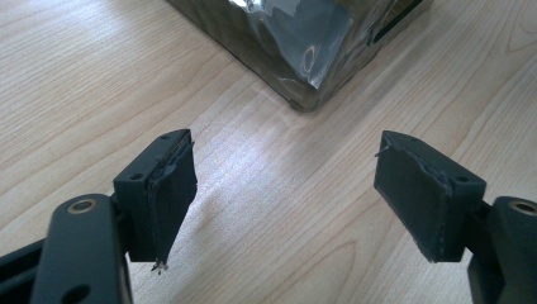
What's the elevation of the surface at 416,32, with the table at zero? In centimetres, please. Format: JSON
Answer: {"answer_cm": 0.0}
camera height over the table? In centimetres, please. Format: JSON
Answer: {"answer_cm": 13.1}
